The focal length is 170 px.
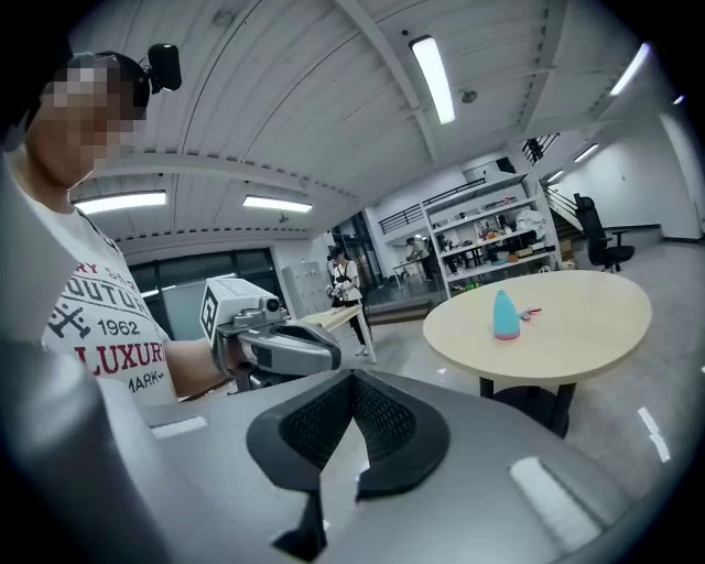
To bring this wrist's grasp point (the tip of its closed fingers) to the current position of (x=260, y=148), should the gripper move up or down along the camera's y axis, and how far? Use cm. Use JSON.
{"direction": "up", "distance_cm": 167.1}

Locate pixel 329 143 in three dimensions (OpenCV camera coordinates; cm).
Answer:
(-29.9, -188.9, 180.0)

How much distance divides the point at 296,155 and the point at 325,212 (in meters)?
2.08

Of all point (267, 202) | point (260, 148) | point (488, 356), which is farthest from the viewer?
point (267, 202)

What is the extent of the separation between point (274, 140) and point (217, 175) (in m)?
0.77

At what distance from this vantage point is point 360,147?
2018 millimetres

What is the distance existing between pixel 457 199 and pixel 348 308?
259.9 cm

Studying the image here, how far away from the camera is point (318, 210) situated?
3.71 m

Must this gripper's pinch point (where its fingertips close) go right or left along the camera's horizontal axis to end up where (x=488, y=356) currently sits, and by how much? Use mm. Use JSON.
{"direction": "right", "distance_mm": 385}

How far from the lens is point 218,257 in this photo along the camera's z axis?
309.9 centimetres

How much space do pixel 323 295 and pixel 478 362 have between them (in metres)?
4.01

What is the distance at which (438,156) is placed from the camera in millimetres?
2523

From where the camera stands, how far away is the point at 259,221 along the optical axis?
3.17 meters

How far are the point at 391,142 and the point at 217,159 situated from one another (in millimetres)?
2379

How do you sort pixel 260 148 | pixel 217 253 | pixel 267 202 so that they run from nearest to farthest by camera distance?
pixel 260 148
pixel 267 202
pixel 217 253

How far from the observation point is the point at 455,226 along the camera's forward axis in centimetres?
239.2

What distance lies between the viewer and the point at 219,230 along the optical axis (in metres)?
2.79

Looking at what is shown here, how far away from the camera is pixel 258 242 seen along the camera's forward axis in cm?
357.3

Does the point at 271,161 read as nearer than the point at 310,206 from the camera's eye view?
Yes

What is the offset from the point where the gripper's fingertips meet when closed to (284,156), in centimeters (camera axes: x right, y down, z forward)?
(-88.0, -174.7, 166.3)

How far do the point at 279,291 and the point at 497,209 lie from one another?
4.78 metres

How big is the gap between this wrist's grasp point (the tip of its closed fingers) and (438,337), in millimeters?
615

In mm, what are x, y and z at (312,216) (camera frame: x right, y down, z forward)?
(-1001, -1735, 3902)

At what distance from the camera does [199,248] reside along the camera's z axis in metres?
2.61

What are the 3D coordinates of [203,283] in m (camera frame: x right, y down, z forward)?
(-3.125, -0.051, 2.797)

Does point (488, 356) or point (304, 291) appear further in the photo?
point (304, 291)

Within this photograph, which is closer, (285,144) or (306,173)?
(285,144)
